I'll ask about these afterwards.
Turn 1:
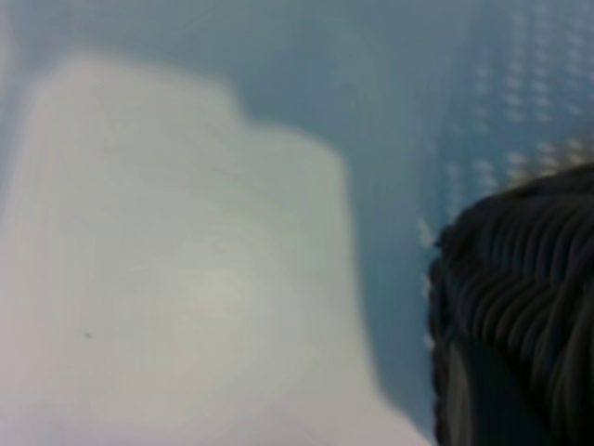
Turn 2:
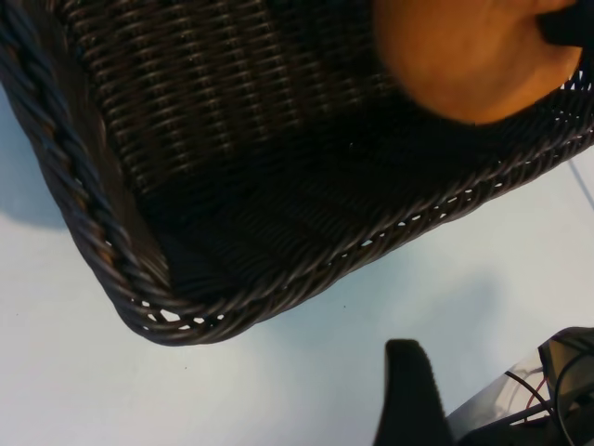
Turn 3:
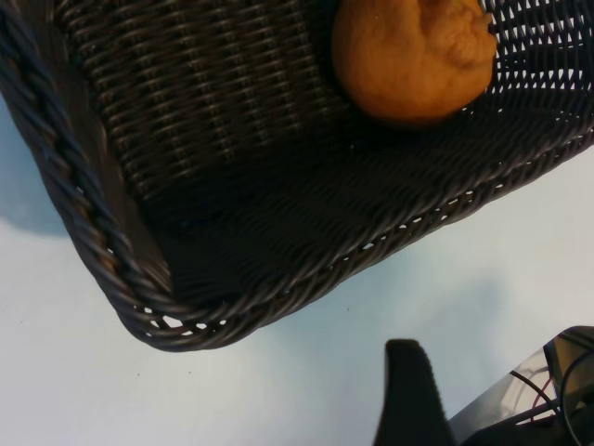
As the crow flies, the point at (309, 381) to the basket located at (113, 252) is 149 mm.
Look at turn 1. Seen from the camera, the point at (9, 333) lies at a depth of 139 mm.
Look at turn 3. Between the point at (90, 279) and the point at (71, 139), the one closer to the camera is the point at (71, 139).
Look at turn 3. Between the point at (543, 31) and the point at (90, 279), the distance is 230 mm.
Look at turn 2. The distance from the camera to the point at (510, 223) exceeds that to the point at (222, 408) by 85 mm.
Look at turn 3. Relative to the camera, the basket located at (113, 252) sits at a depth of 138 mm.
